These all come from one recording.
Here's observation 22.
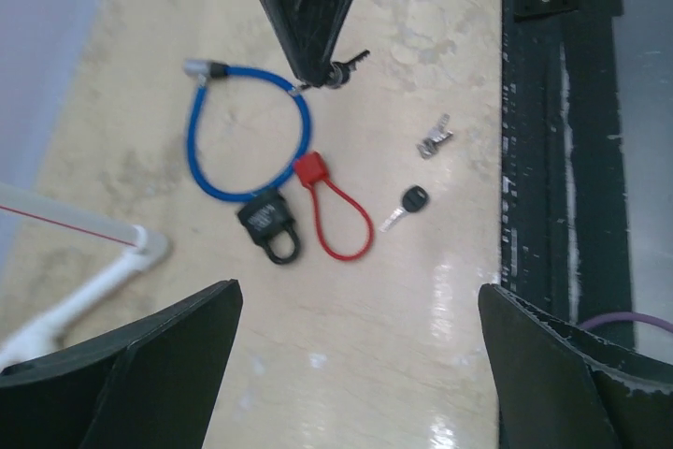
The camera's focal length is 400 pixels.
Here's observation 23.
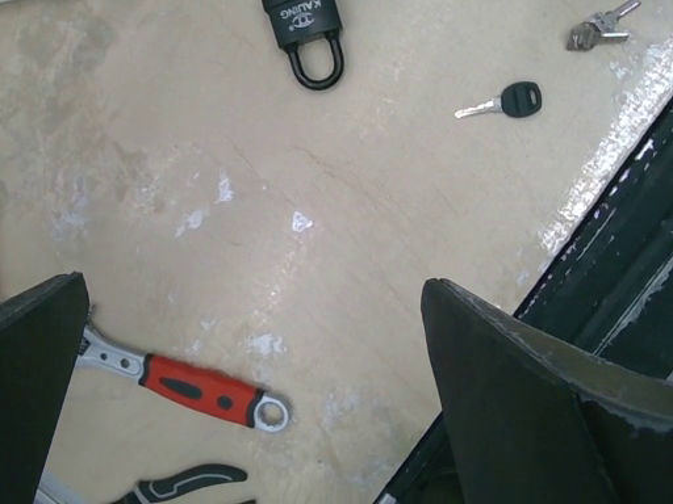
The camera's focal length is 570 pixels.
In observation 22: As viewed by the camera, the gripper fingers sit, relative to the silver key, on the left.
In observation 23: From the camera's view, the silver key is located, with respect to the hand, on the right.
